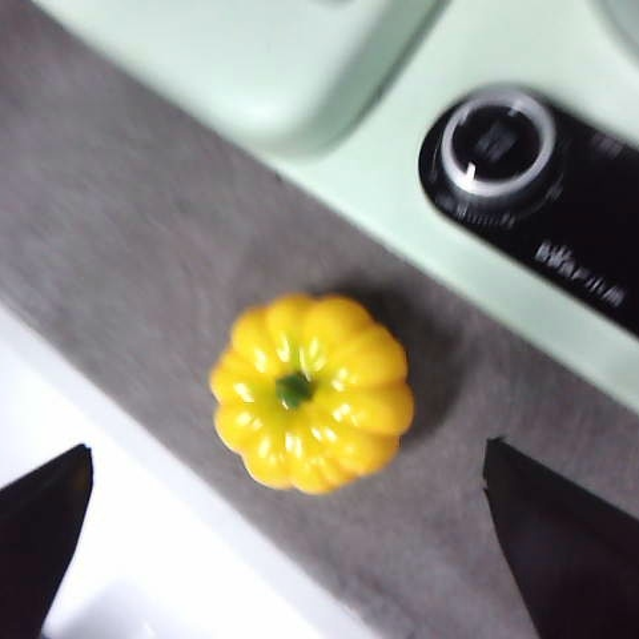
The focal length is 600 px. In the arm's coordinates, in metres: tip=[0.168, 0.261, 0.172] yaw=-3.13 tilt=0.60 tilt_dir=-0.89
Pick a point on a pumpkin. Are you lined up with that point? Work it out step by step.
Pumpkin: pixel (313, 392)
Spot straight below the gripper: (397, 423)
Gap right in the image ≈ -0.030 m
Gap up in the image ≈ 0.011 m
Image right, in the arm's axes = (cos(yaw), sin(yaw)) = (cos(-3.13), sin(-3.13)) = (-1.000, -0.012)
Image up, in the arm's axes = (-sin(yaw), cos(yaw)) = (0.012, -1.000)
Move = gap right · image right + gap up · image up = -0.030 · (-1.000, -0.012) + 0.011 · (0.012, -1.000) = (0.030, -0.011) m
Target = tip + move = (0.168, 0.261) + (0.030, -0.011) = (0.198, 0.250) m
Length of the move = √(0.030² + (-0.011)²) = 0.032 m
Lined up (within 0.02 m)? 0.032 ≥ 0.02, so no
